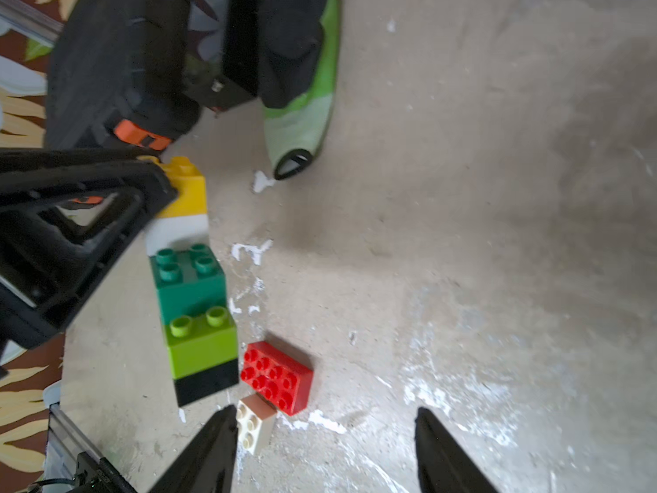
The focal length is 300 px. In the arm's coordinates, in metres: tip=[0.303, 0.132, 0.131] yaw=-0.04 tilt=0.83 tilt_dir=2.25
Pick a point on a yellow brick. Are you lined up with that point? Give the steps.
Yellow brick: pixel (185, 185)
Going straight down, the gripper lands at: (431, 361)
Offset right in the image ≈ -0.083 m
Offset up in the image ≈ 0.090 m
Image right, in the arm's axes = (cos(yaw), sin(yaw)) = (cos(-0.04), sin(-0.04)) = (0.999, -0.040)
Image up, in the arm's axes = (-sin(yaw), cos(yaw)) = (0.040, 0.999)
Move = offset right × image right + offset up × image up = -0.083 × (0.999, -0.040) + 0.090 × (0.040, 0.999) = (-0.079, 0.093) m
Target = tip + move = (0.303, 0.132) + (-0.079, 0.093) = (0.224, 0.225) m
Length of the move = √((-0.079)² + 0.093²) = 0.122 m
Lined up (within 0.02 m)? 0.122 ≥ 0.02, so no
